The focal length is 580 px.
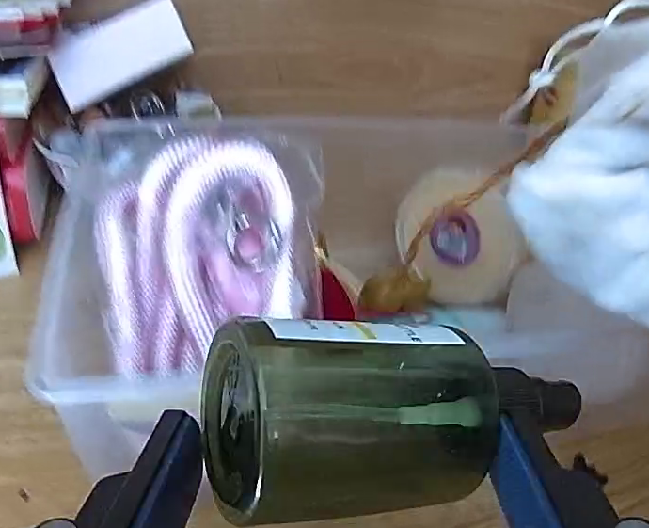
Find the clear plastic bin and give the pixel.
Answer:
(67, 325)

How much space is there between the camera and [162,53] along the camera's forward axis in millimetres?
275

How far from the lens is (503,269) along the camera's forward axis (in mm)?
253

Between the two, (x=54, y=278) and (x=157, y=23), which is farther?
(x=157, y=23)

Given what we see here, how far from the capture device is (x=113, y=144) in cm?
25.9

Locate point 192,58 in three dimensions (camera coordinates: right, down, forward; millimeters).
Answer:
(-86, -132, 351)

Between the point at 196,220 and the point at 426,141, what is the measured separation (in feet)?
0.494

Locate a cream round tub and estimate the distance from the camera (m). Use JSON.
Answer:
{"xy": [457, 240], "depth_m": 0.267}

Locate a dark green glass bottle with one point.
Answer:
(349, 424)

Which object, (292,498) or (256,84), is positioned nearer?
(292,498)

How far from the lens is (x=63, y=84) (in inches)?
10.48

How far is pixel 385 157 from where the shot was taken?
11.66 inches

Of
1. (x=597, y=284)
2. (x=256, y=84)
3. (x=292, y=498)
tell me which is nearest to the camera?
(x=292, y=498)

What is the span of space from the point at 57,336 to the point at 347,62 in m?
0.298

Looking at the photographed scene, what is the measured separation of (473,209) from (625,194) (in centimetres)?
13.4

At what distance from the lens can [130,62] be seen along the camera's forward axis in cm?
27.2

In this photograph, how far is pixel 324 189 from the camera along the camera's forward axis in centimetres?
30.6

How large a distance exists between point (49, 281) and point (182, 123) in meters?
0.121

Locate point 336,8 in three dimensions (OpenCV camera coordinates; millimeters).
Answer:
(7, -171, 360)

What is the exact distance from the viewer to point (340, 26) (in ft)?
1.210
